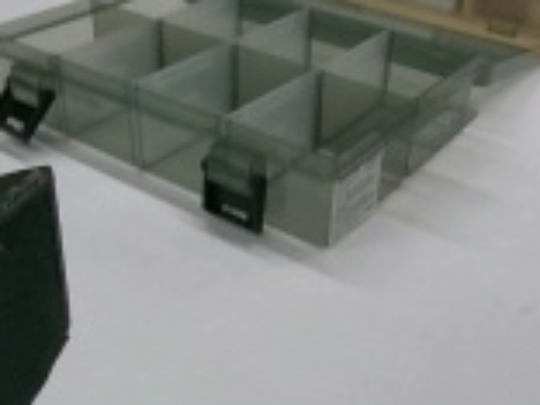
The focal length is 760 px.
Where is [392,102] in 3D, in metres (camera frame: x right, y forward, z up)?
(0.050, 0.303, 0.041)

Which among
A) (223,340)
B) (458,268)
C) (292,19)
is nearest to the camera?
(223,340)

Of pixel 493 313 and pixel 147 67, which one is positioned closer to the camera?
pixel 493 313

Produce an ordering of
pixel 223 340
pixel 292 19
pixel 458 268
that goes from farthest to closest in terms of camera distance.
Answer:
pixel 292 19
pixel 458 268
pixel 223 340

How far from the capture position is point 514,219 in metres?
0.298

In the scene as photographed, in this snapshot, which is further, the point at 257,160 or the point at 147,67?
the point at 147,67

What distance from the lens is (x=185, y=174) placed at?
307 mm

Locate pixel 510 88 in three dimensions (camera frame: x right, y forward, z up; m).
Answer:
(0.133, 0.404, 0.063)

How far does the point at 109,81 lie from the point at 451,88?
5.61 inches

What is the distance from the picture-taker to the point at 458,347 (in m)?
0.237

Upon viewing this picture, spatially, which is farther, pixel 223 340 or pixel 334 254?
pixel 334 254

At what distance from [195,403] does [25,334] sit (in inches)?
5.64

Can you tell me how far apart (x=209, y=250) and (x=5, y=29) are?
16.4 cm

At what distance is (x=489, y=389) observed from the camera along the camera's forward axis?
0.223 meters

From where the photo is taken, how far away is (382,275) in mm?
269

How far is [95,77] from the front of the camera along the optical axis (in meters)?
0.314

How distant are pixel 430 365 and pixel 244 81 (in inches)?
6.75

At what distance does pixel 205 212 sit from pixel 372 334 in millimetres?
90

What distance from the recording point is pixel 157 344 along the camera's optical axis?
24.0cm

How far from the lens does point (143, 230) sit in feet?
0.958

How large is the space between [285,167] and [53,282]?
18.0 centimetres

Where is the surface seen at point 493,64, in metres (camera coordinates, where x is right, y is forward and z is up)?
(0.105, 0.343, 0.065)

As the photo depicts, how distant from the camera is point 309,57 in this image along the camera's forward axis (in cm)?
39.8
